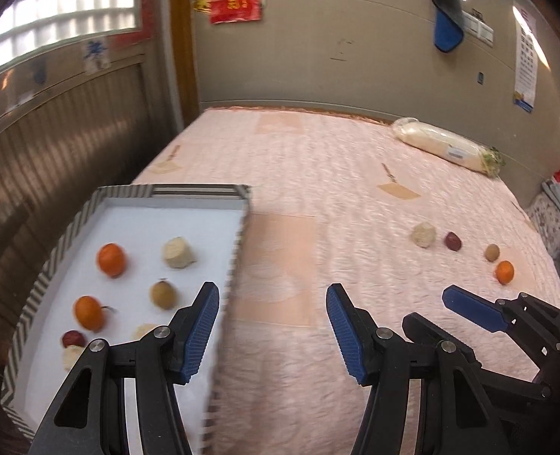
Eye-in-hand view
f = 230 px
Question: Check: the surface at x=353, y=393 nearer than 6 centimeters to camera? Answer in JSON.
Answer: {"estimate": false}

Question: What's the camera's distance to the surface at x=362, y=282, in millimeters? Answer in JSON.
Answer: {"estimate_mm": 209}

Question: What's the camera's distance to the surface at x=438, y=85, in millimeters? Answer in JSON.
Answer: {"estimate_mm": 547}

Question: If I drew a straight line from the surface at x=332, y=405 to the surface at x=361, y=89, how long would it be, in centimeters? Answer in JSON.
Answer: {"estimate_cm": 79.5}

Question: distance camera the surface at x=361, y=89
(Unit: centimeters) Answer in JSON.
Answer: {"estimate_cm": 62.4}

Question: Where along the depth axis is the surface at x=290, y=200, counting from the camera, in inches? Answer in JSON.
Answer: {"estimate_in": 11.5}

